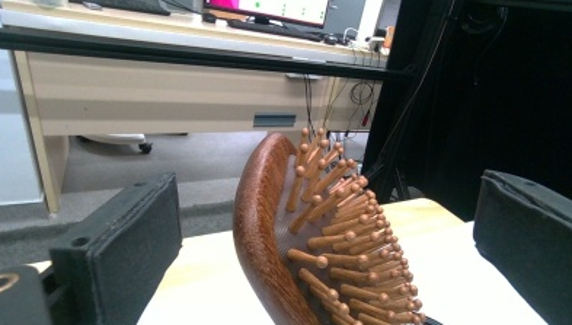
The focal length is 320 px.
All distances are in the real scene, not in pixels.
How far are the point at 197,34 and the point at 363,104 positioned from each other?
2.919 ft

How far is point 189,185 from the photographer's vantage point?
156.2 cm

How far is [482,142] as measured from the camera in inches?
49.22

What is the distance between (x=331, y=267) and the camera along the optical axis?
0.264 ft

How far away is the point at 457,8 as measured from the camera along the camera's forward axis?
3.717 ft

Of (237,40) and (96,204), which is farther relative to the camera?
(96,204)

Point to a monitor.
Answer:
[267, 3]

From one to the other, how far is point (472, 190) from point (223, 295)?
4.304ft

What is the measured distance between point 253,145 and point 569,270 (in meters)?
2.048

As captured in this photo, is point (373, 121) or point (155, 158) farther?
point (155, 158)

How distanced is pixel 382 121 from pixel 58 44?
46.27 inches

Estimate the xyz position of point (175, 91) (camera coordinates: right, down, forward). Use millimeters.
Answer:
(-427, -276, 1232)

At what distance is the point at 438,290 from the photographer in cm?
35.4

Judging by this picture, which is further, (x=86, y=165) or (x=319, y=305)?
(x=86, y=165)

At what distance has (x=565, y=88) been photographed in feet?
3.212

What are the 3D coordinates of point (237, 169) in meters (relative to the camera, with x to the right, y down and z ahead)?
(-0.267, 0.041, 1.780)

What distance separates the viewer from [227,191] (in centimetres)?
157.4

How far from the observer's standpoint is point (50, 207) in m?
1.218
